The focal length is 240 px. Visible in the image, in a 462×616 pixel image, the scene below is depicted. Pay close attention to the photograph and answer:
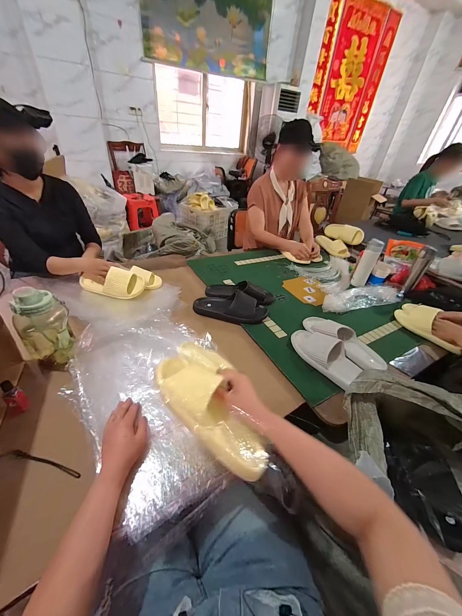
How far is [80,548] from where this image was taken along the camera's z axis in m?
0.34

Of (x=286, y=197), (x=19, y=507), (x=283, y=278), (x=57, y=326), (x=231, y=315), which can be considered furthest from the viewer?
(x=286, y=197)

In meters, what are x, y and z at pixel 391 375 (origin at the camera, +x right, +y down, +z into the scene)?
(0.330, 0.138, 0.484)

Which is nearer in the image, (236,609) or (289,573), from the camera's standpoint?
(236,609)

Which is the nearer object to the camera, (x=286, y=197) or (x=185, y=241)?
(x=185, y=241)

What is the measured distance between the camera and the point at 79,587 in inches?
12.39

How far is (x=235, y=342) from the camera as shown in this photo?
0.78m

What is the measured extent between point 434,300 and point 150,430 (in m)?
1.24

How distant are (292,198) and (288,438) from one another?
1431 mm

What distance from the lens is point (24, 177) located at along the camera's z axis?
2.959ft

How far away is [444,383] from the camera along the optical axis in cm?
79.5

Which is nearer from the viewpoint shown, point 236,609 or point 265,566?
point 236,609

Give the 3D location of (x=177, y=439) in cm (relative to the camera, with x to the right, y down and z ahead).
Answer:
(-11.7, 28.4, 51.1)

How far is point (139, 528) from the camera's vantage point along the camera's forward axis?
0.39m

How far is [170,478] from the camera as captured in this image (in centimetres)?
45.4

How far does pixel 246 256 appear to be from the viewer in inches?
50.80

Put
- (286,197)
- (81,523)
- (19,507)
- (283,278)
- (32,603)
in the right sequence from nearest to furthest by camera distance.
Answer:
(32,603)
(81,523)
(19,507)
(283,278)
(286,197)

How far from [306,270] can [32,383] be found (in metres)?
1.19

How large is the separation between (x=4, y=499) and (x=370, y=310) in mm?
1200

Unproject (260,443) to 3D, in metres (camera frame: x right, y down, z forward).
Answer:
(0.050, 0.229, 0.398)

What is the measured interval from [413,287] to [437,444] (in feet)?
2.62

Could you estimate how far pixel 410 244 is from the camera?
3.778 feet

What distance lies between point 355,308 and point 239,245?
99.6 cm
